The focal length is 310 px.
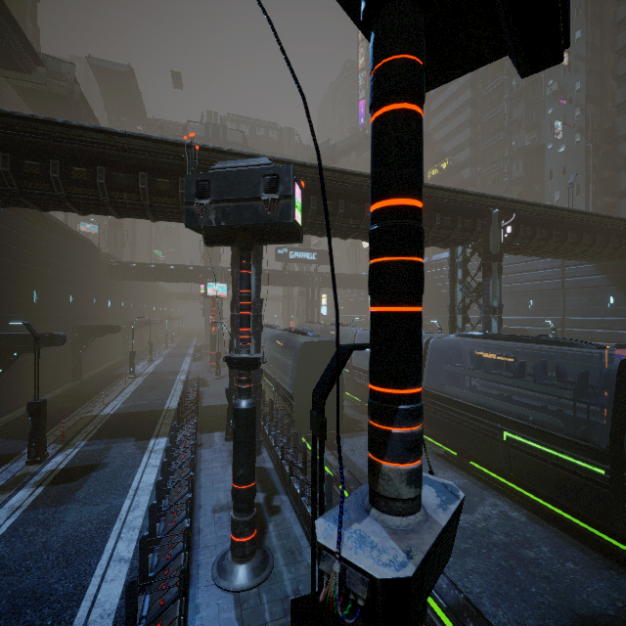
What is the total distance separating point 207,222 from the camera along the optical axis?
7223mm

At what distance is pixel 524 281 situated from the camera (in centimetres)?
2931

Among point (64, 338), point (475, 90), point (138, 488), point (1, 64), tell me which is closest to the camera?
point (138, 488)

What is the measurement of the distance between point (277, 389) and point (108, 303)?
30.5 metres

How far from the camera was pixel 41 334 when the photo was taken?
16.6 meters

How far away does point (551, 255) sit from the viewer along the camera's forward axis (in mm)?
21453

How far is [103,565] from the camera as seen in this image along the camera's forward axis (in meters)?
7.47

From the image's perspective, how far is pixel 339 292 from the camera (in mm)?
69250

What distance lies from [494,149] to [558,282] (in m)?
30.8

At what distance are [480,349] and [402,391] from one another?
37.2m

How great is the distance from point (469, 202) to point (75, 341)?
105 feet

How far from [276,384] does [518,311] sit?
25.0m

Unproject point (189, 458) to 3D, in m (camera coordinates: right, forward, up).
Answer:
(-4.52, 11.45, -5.31)

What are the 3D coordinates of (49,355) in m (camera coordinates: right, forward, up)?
(-19.63, 23.31, -3.17)

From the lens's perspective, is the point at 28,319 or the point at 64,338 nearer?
the point at 64,338

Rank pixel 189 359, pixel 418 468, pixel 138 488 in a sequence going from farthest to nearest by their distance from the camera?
pixel 189 359, pixel 138 488, pixel 418 468

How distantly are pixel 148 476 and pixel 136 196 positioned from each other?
10.4m

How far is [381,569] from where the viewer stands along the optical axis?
1.22m

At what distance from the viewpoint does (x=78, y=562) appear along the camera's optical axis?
755 cm

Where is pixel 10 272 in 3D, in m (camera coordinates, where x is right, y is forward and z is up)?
(-17.92, 18.53, 2.40)

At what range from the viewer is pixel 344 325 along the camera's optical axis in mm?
28094

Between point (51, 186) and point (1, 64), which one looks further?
point (1, 64)

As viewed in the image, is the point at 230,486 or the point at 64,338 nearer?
the point at 230,486
